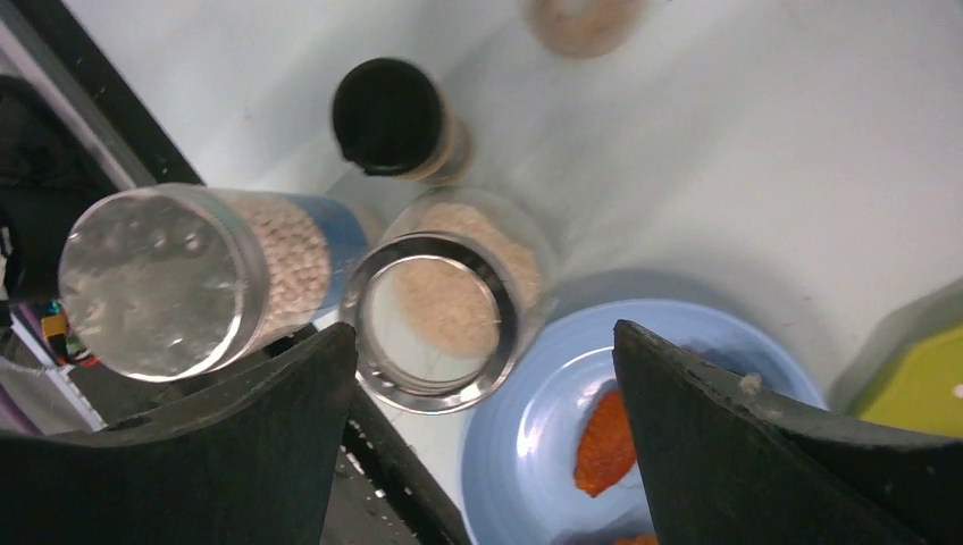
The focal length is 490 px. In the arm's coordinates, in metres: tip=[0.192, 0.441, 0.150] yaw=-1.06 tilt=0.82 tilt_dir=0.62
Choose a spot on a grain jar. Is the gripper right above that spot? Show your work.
Grain jar: pixel (202, 267)
Spot straight below the gripper: (492, 317)
Gap right in the image ≈ -0.077 m
Gap up in the image ≈ 0.020 m
Image right, in the arm's axes = (cos(yaw), sin(yaw)) = (cos(-1.06), sin(-1.06)) = (0.489, -0.872)
Image up, in the arm's axes = (-sin(yaw), cos(yaw)) = (0.872, 0.489)
Move = gap right × image right + gap up × image up = -0.077 × (0.489, -0.872) + 0.020 × (0.872, 0.489) = (-0.020, 0.077) m
New position = tip + move = (0.192, 0.441) + (-0.020, 0.077) = (0.172, 0.518) m
Length of the move = √((-0.020)² + 0.077²) = 0.080 m
Lined up (within 0.02 m)? 0.080 ≥ 0.02, so no
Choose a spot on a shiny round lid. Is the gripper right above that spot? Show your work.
Shiny round lid: pixel (151, 271)
Spot straight below the gripper: (492, 317)
Gap right in the image ≈ -0.092 m
Gap up in the image ≈ 0.020 m
Image right, in the arm's axes = (cos(yaw), sin(yaw)) = (cos(-1.06), sin(-1.06)) = (0.489, -0.872)
Image up, in the arm's axes = (-sin(yaw), cos(yaw)) = (0.872, 0.489)
Move = gap right × image right + gap up × image up = -0.092 × (0.489, -0.872) + 0.020 × (0.872, 0.489) = (-0.028, 0.090) m
New position = tip + move = (0.192, 0.441) + (-0.028, 0.090) = (0.164, 0.531) m
Length of the move = √((-0.028)² + 0.090²) = 0.094 m
Lined up (within 0.02 m)? 0.094 ≥ 0.02, so no
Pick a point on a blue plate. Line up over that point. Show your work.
Blue plate: pixel (522, 500)
Spot straight below the gripper: (492, 317)
Gap right in the image ≈ 0.007 m
Gap up in the image ≈ -0.128 m
Image right, in the arm's axes = (cos(yaw), sin(yaw)) = (cos(-1.06), sin(-1.06)) = (0.489, -0.872)
Image up, in the arm's axes = (-sin(yaw), cos(yaw)) = (0.872, 0.489)
Move = gap right × image right + gap up × image up = 0.007 × (0.489, -0.872) + (-0.128) × (0.872, 0.489) = (-0.108, -0.069) m
New position = tip + move = (0.192, 0.441) + (-0.108, -0.069) = (0.084, 0.372) m
Length of the move = √((-0.108)² + (-0.069)²) = 0.128 m
Lined up to begin with (within 0.02 m)? 0.128 ≥ 0.02, so no
